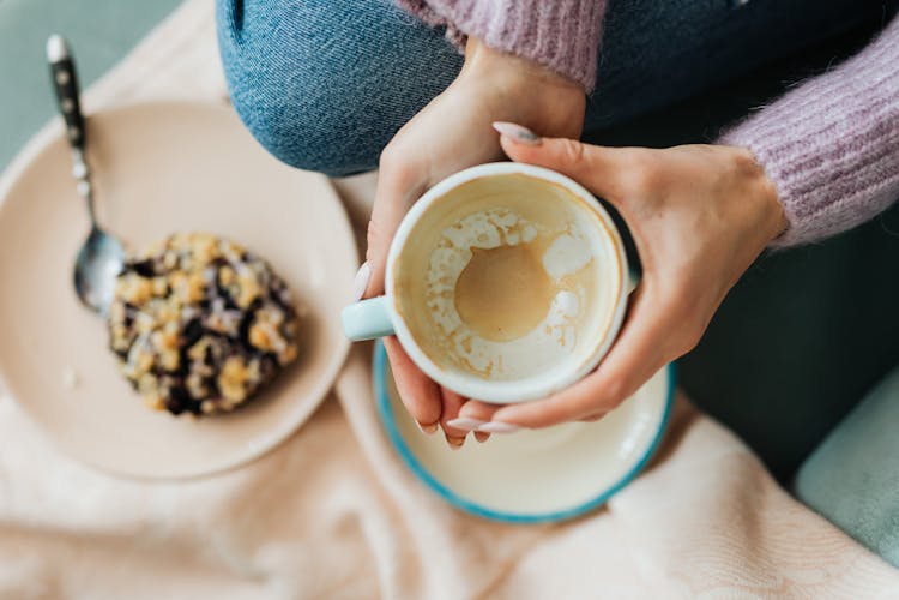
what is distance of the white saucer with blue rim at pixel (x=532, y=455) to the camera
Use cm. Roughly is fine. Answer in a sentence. The white saucer with blue rim at pixel (x=532, y=455) is at a depth of 64 centimetres.
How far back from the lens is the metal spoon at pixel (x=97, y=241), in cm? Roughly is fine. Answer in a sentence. The metal spoon at pixel (x=97, y=241) appears at a camera distance of 64 centimetres.
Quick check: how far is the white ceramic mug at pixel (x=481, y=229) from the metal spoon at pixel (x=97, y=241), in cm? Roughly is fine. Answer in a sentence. A straight line from the white ceramic mug at pixel (x=481, y=229) to the metal spoon at pixel (x=97, y=241) would be 26 centimetres long.
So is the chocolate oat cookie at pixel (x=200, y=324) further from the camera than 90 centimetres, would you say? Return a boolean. false
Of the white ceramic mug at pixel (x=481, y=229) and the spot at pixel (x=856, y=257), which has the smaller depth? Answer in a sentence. Between the spot at pixel (x=856, y=257) and the white ceramic mug at pixel (x=481, y=229), the nearer to the camera turns out to be the white ceramic mug at pixel (x=481, y=229).
